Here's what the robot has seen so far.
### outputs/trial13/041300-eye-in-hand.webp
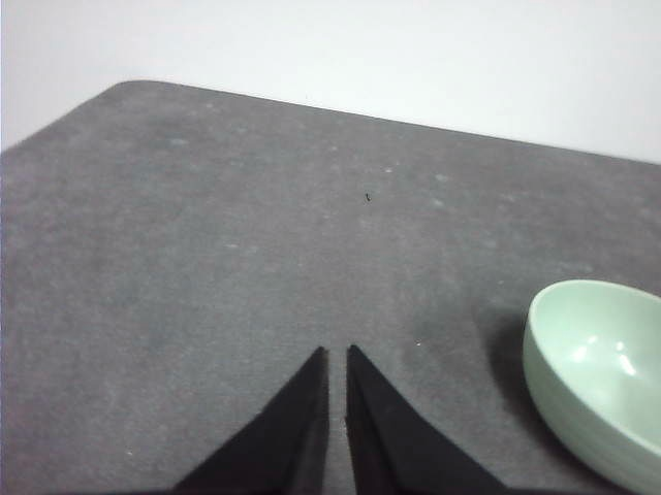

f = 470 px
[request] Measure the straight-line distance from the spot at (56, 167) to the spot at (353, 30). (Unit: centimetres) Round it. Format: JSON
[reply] {"result_cm": 42}
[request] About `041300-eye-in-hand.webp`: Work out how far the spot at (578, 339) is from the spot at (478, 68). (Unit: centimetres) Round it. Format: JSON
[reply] {"result_cm": 49}
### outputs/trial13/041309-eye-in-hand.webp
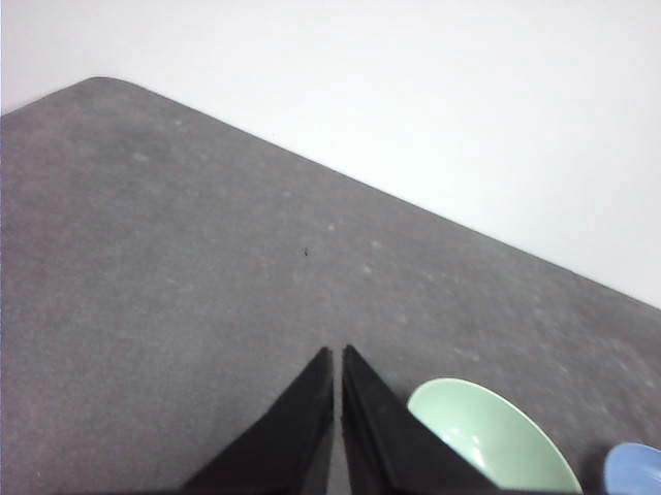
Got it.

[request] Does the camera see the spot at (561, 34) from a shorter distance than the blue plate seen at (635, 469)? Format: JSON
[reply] {"result": false}
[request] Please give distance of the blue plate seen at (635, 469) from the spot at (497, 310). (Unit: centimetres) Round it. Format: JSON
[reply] {"result_cm": 23}
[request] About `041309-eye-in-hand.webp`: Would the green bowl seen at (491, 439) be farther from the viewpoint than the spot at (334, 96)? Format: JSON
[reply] {"result": false}
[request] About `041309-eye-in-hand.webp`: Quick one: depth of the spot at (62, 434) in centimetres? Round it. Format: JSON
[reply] {"result_cm": 26}
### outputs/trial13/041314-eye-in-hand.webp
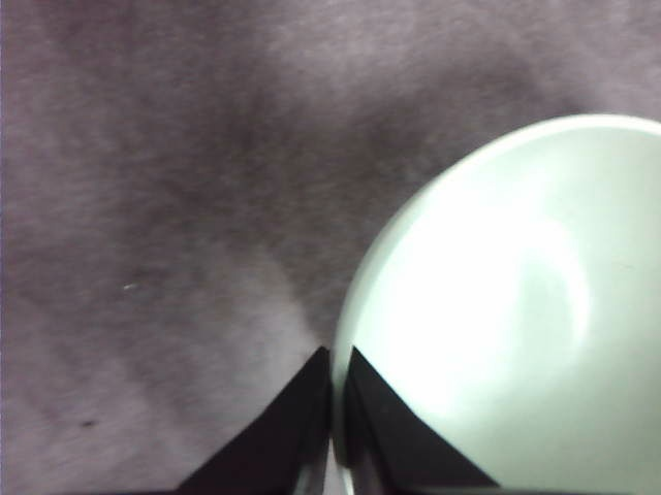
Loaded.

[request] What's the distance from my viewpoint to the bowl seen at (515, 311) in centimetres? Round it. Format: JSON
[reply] {"result_cm": 16}
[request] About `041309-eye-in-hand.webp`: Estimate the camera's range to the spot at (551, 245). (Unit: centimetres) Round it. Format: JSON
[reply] {"result_cm": 84}
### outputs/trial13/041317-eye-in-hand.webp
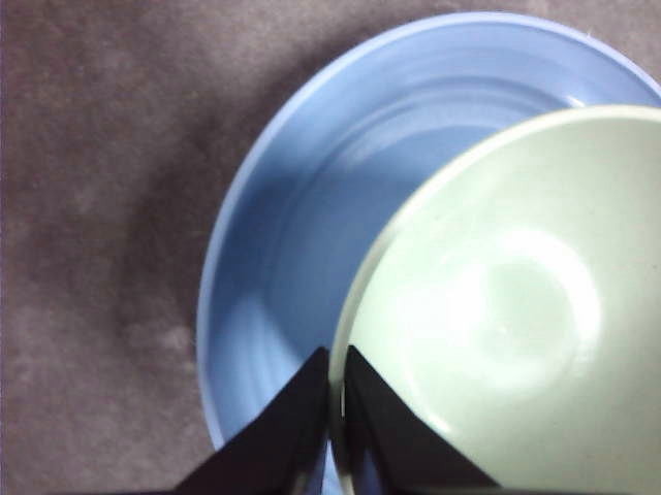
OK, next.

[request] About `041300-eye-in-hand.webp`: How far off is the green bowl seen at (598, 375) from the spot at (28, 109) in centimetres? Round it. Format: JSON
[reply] {"result_cm": 78}
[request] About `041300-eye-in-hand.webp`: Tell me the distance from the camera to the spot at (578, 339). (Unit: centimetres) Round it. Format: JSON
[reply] {"result_cm": 30}
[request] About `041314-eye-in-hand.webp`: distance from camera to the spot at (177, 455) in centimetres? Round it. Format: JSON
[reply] {"result_cm": 16}
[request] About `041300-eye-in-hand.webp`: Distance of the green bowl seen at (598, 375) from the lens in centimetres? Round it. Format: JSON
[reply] {"result_cm": 30}
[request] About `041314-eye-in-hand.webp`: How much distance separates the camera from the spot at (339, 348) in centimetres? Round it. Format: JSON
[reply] {"result_cm": 10}
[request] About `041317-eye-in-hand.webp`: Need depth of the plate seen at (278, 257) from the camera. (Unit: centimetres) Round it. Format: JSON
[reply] {"result_cm": 15}
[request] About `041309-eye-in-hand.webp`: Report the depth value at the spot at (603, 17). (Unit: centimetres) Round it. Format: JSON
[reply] {"result_cm": 64}
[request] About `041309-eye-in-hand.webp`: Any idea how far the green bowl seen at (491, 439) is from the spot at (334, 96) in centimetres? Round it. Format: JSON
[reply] {"result_cm": 52}
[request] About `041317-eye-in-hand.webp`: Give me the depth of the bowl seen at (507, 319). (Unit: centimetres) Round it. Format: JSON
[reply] {"result_cm": 17}
